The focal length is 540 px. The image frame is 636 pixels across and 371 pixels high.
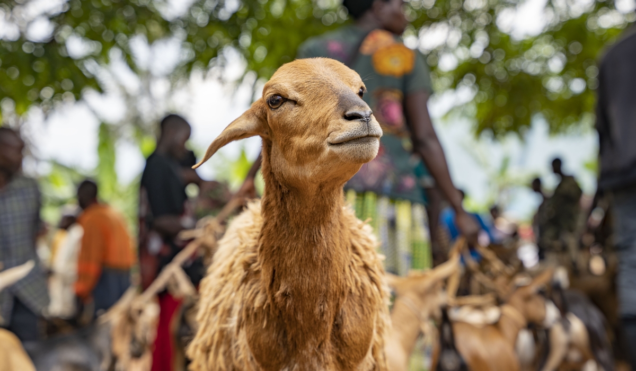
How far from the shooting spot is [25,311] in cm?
407

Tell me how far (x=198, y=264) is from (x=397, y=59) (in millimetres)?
2310

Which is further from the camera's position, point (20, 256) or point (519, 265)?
point (519, 265)

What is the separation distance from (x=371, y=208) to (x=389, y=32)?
1061 millimetres

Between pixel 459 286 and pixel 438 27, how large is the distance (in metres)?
3.63

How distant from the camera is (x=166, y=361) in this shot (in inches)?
154

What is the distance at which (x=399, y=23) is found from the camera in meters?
3.19

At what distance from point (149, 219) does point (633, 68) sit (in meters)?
3.53

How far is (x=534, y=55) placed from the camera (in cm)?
796

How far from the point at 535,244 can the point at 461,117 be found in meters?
2.52

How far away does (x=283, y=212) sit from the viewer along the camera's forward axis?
1888mm

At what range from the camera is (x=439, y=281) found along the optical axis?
11.0 feet

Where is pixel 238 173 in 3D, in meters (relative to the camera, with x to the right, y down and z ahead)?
(-2.51, -0.38, 17.09)

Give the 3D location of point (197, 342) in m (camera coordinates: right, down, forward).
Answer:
(-0.51, 0.67, 2.30)

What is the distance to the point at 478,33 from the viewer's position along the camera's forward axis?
24.0ft

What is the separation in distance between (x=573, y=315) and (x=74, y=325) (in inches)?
187

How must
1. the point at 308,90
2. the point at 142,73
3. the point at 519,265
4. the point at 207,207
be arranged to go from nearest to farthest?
the point at 308,90, the point at 207,207, the point at 519,265, the point at 142,73

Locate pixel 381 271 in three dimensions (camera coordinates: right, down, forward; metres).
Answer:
(0.26, 0.35, 2.20)

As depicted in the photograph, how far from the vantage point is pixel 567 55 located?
7.92m

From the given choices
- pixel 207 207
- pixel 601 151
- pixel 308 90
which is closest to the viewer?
pixel 308 90

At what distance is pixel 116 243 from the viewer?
6832 mm

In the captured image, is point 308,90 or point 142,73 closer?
point 308,90
